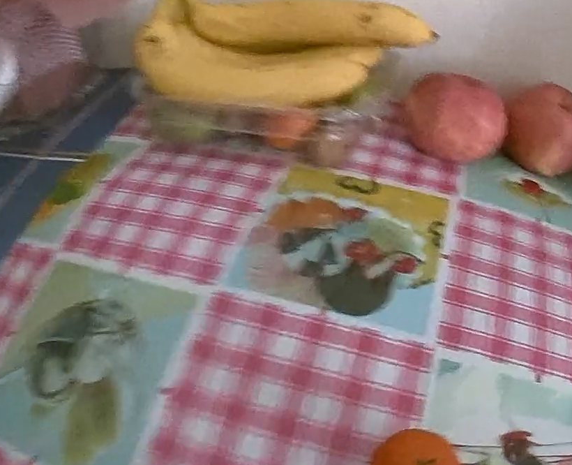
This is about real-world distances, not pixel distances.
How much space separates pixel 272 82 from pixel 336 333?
6.53 inches

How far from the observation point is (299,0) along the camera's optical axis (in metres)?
0.284

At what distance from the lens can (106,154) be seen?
32.9 centimetres

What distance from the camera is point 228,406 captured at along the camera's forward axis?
7.38 inches

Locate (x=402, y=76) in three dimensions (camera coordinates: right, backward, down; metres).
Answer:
(0.094, -0.359, -0.144)

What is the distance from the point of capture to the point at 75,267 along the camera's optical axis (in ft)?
0.819

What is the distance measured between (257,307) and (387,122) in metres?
0.210

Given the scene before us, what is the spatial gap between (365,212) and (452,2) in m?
0.202

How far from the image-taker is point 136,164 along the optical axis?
1.030 feet

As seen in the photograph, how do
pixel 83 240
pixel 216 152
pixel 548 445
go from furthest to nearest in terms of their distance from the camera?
pixel 216 152 > pixel 83 240 > pixel 548 445

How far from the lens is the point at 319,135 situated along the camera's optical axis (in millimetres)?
293

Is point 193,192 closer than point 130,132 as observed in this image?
Yes

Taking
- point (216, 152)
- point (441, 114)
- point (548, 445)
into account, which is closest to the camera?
point (548, 445)

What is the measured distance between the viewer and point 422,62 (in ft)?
1.132

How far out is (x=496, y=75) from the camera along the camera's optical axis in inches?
12.87

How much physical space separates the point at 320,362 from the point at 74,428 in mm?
132

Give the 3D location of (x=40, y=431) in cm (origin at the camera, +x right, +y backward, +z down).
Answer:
(-13.4, -18.0, 8.7)

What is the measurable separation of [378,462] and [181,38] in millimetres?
298

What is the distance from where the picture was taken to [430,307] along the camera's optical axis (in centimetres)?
22.0

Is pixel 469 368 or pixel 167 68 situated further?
pixel 167 68

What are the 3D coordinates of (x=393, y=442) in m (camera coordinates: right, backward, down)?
(0.040, -0.148, 0.081)

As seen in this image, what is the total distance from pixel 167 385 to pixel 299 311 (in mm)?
78

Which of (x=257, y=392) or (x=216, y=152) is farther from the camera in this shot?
(x=216, y=152)
